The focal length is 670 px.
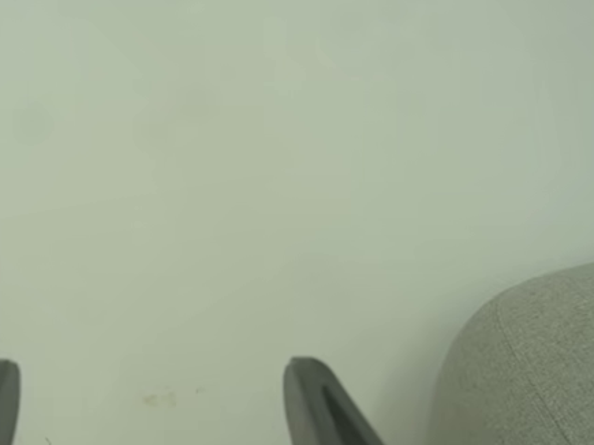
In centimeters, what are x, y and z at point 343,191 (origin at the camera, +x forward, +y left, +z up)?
(54.3, -3.4, 2.2)

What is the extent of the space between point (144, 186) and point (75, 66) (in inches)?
3.97

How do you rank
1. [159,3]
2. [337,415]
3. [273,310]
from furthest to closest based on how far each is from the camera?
1. [273,310]
2. [159,3]
3. [337,415]

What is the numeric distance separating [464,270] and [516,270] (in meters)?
0.039

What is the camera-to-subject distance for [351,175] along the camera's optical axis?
21.21 inches

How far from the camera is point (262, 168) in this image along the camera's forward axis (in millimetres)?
535

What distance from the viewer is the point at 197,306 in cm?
57.5

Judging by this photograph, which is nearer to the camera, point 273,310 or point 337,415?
point 337,415

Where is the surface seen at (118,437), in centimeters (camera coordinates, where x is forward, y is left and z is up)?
(62.4, 17.4, -20.9)

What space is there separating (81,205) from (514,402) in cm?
35.4

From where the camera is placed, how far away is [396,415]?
2.018ft

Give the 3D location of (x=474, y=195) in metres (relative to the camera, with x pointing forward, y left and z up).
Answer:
(0.545, -0.131, 0.017)

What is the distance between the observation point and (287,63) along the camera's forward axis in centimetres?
51.1

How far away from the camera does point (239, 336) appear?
585 mm

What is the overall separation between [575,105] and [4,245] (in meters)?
0.448

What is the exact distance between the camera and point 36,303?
1.877ft

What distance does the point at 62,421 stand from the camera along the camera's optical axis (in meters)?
0.616

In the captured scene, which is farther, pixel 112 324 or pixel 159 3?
pixel 112 324

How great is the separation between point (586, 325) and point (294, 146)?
23.6 cm

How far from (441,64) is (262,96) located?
0.406 ft

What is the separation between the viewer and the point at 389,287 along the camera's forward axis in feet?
1.871

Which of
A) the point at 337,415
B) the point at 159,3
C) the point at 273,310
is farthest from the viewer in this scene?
the point at 273,310

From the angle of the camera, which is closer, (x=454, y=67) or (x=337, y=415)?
(x=337, y=415)
